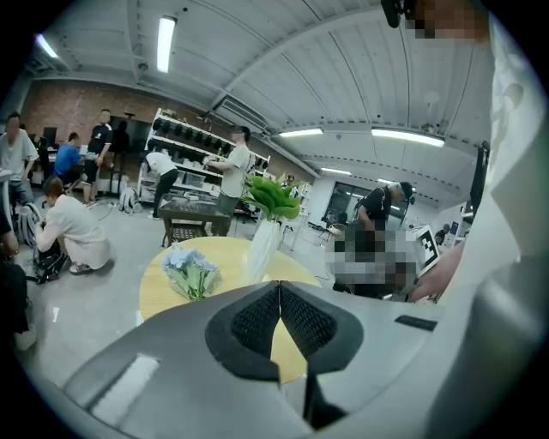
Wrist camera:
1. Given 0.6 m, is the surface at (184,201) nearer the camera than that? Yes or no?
No.
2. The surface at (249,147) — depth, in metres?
Roughly 3.67 m.
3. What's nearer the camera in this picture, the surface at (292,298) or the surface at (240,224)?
The surface at (292,298).
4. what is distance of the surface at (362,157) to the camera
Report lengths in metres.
Roughly 3.29 m.
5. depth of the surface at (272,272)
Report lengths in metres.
Roughly 0.48 m.
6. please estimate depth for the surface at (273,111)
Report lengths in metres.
Roughly 2.63 m.
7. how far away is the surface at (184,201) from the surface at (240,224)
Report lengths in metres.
Roughly 1.97 m.
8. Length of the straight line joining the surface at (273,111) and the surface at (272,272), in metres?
Roughly 3.52 m.
